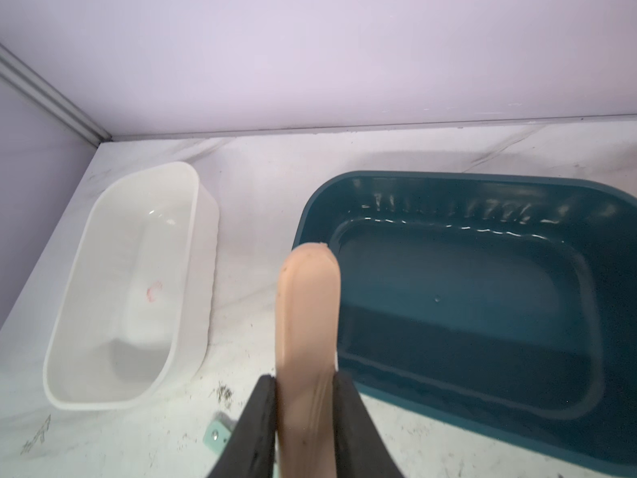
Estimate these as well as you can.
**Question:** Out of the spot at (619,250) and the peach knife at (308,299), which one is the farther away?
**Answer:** spot at (619,250)

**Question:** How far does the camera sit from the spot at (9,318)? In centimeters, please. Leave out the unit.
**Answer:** 38.9

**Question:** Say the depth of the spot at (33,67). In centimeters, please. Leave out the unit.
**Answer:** 39.0

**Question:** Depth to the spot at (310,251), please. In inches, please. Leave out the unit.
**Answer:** 3.8

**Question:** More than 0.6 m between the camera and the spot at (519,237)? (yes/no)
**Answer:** No

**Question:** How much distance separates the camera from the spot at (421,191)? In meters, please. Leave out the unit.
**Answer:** 0.249

